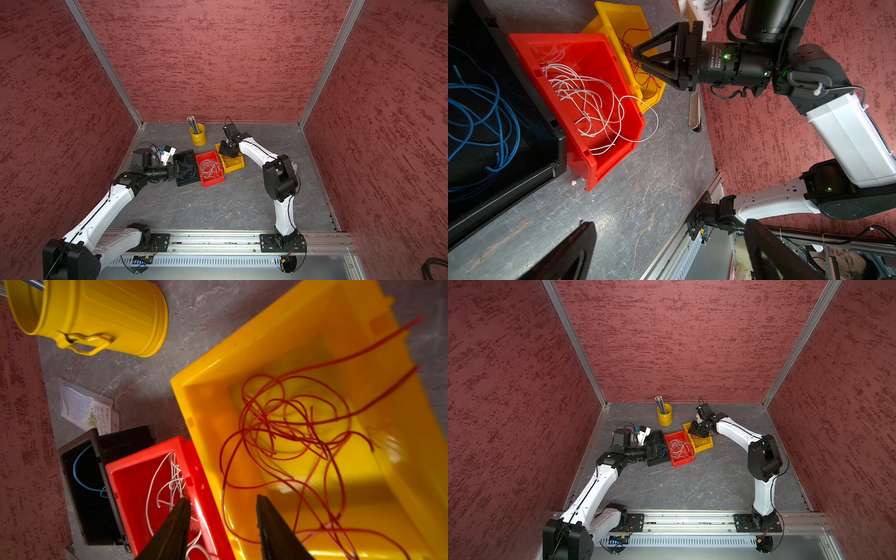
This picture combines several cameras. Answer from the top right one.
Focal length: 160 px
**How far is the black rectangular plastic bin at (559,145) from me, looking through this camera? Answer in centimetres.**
17.1 centimetres.

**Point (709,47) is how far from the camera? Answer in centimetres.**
22.5 centimetres.

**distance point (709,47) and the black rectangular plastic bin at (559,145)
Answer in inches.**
8.9 inches.

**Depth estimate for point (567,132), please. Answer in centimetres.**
17.7 centimetres.

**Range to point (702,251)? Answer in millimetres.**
552 millimetres.

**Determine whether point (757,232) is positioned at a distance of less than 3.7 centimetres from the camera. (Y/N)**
N.

